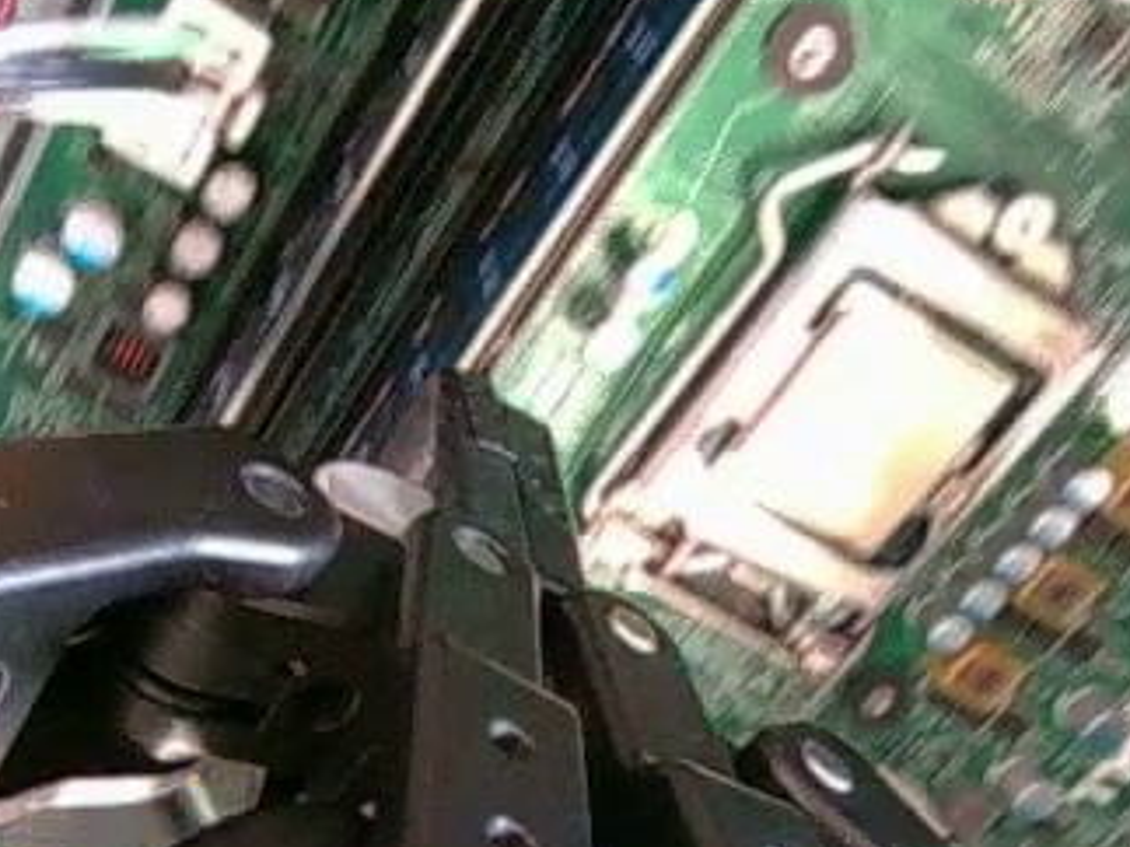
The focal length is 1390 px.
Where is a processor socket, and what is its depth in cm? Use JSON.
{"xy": [900, 369], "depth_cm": 19.5}
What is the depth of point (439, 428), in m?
0.155
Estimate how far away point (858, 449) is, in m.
0.201
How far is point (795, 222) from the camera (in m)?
0.189
